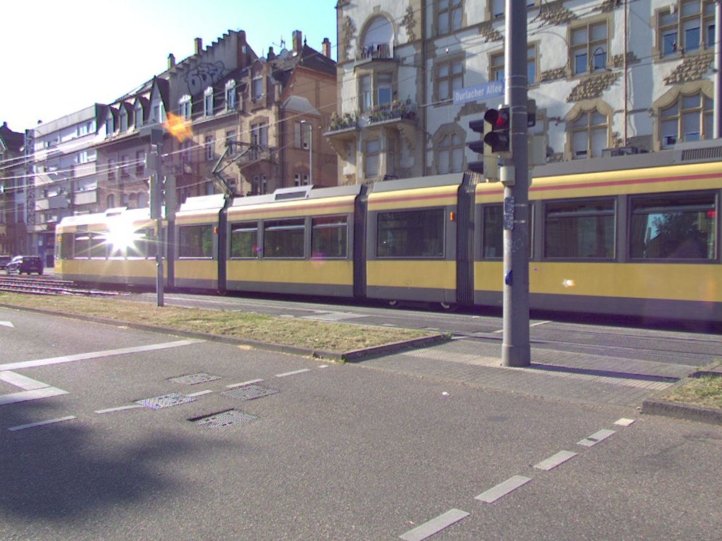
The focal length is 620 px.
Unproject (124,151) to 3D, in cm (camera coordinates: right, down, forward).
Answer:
(-2175, -1074, 5794)

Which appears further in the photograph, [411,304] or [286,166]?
[286,166]

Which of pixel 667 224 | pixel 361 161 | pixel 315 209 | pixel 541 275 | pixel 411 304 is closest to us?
pixel 667 224

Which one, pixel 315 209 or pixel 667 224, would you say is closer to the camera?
pixel 667 224

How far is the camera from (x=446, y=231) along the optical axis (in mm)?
17503

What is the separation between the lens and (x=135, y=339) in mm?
11240

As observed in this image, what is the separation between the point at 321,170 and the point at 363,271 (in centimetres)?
2936

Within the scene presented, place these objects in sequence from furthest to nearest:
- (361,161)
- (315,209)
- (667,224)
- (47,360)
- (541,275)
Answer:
1. (361,161)
2. (315,209)
3. (541,275)
4. (667,224)
5. (47,360)

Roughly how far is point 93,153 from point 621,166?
6114 centimetres

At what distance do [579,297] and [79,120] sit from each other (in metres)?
64.2

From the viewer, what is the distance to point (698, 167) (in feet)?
34.8

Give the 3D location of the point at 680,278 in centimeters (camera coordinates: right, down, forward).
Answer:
(573, 14, 1079)

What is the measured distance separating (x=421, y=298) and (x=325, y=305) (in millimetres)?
3483

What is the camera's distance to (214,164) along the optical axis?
4761 cm

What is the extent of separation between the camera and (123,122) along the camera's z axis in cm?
5790

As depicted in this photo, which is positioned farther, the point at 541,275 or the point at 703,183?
the point at 541,275

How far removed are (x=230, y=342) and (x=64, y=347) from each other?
9.41 ft

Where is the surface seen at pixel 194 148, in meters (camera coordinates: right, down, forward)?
(-13.12, -9.42, 49.48)

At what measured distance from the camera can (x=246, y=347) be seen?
32.0 feet

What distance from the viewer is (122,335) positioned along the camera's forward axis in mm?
11716

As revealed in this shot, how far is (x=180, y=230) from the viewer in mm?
23035

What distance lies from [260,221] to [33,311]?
22.0 feet

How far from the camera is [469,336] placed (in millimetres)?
10647
